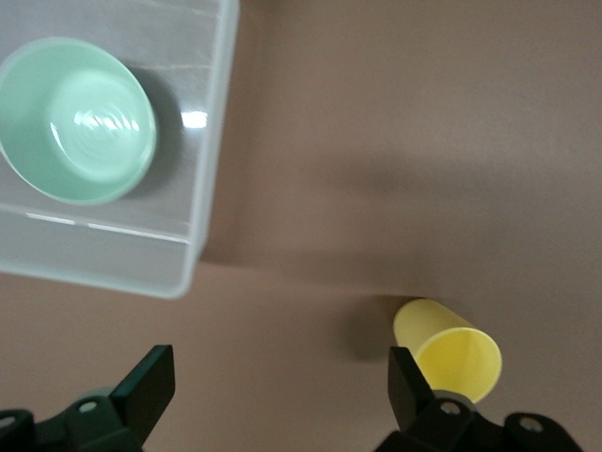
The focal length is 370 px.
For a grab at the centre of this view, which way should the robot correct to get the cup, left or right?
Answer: Right.
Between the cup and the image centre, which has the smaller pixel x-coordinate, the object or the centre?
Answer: The centre.
